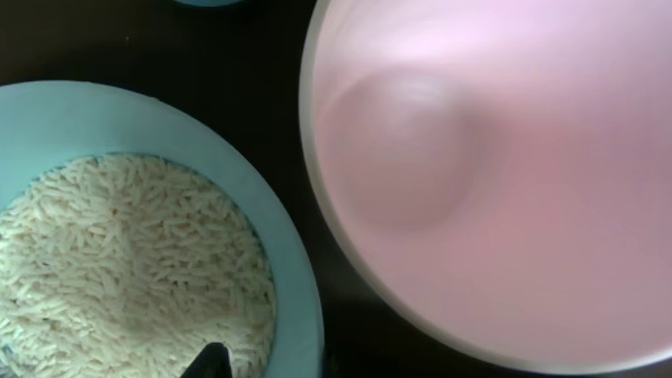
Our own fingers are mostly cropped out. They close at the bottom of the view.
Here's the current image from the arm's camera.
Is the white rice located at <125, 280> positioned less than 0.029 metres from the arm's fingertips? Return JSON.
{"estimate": false}
